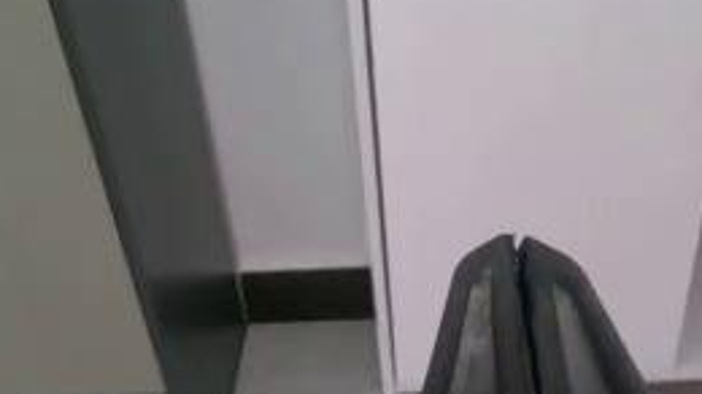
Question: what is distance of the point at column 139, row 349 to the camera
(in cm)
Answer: Looks like 68.9 cm.

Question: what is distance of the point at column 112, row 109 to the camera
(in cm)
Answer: Looks like 61.0 cm.

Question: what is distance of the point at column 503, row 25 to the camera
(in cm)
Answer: Looks like 53.8 cm.

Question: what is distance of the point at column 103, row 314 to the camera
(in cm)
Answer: Looks like 67.1 cm.

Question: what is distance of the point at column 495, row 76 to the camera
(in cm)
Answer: Looks like 55.6 cm.

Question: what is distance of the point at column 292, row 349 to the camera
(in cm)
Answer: Looks like 94.4 cm.

